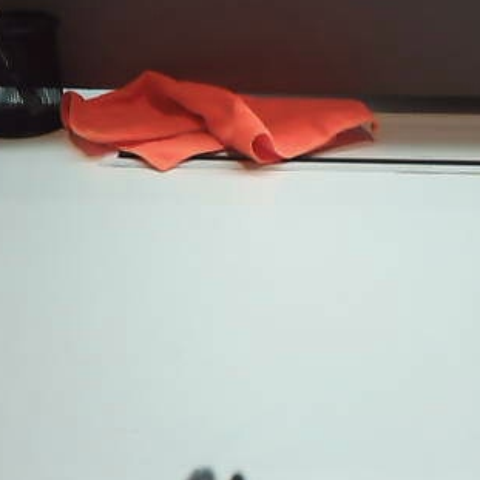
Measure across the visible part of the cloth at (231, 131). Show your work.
Actual span ≈ 25.9 cm
Edge pixels: (62, 107), (328, 145)
Span in pixels = √((328 − 62)² + (145 − 107)²) = 269 px
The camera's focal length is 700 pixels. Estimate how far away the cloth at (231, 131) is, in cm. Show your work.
Distance from the camera = focal length × actual span / span in pixels = 700 × 25.9 / 269 = 67.4 cm
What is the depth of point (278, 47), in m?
0.693
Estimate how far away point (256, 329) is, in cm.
39.7
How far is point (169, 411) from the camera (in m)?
0.339
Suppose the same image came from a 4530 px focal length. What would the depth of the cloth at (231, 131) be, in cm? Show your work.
Distance from the camera = focal length × actual span / span in pixels = 4530 × 25.9 / 269 = 436.2 cm
